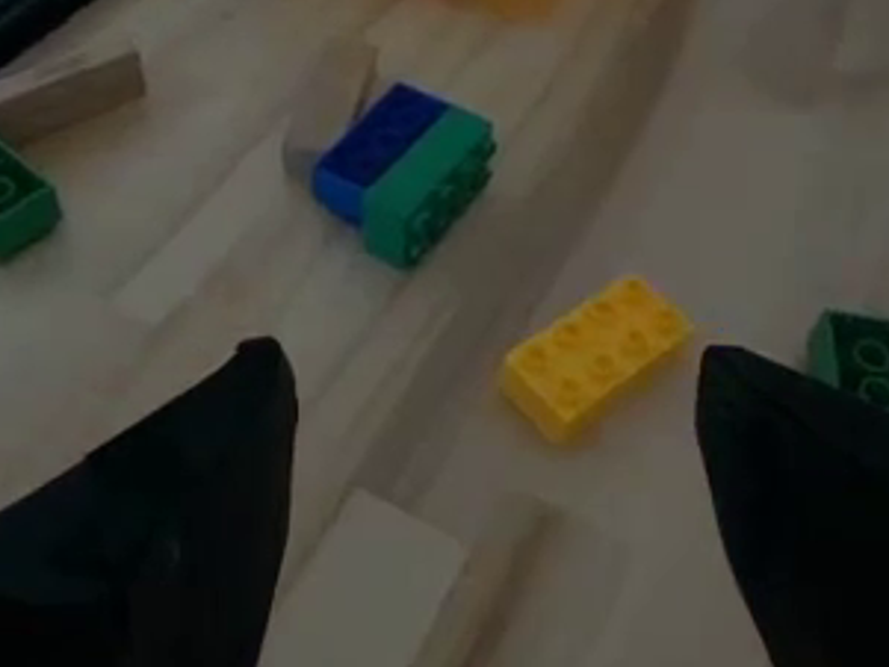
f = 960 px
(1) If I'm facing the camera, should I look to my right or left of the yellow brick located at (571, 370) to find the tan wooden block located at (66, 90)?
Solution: right
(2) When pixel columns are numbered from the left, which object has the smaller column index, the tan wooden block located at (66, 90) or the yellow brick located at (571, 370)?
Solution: the tan wooden block
